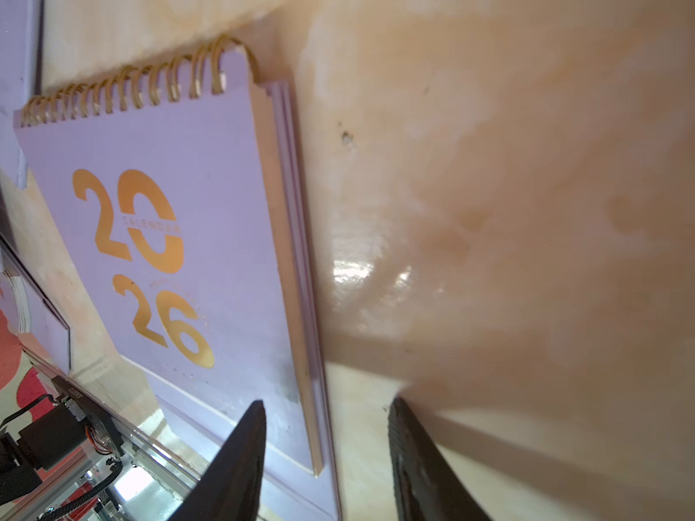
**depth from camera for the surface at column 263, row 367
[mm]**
It's roughly 105 millimetres from the lens.

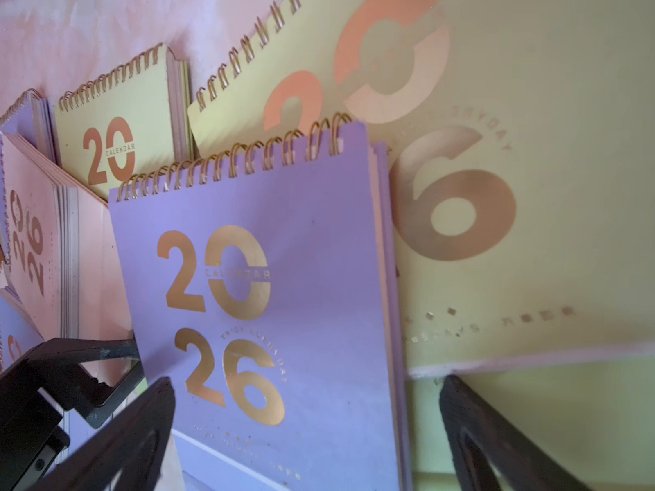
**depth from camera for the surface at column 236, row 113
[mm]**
It's roughly 121 millimetres from the lens.

